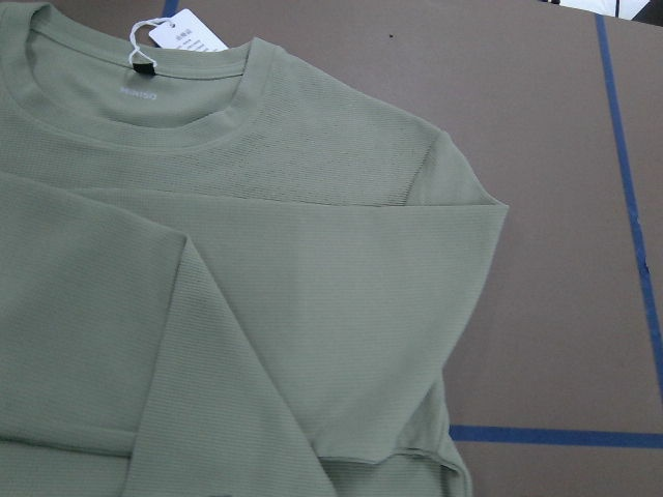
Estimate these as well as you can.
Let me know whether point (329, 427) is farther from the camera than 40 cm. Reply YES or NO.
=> NO.
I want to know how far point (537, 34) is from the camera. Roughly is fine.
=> 45 cm.
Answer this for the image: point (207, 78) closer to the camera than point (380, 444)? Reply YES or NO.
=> NO.
